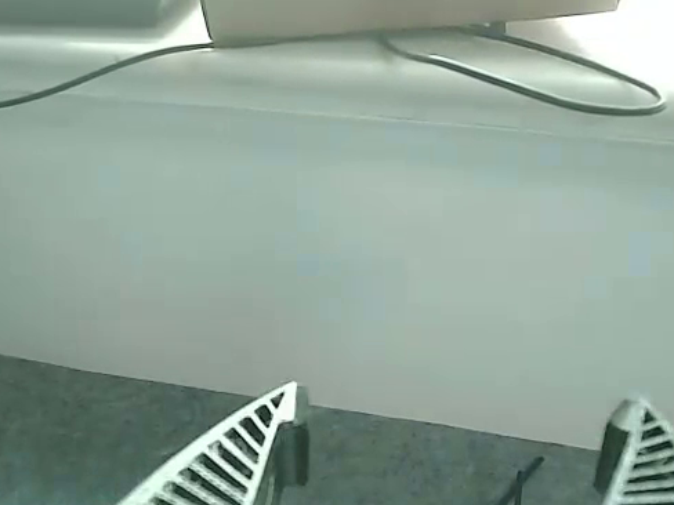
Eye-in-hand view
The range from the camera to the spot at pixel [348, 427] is forty-four centimetres.
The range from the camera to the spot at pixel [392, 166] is thirty-two centimetres.
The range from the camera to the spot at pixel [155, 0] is twenty-eight centimetres.
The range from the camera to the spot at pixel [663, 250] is thirty-two centimetres.
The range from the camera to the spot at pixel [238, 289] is forty centimetres.
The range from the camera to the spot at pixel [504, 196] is thirty-two centimetres.
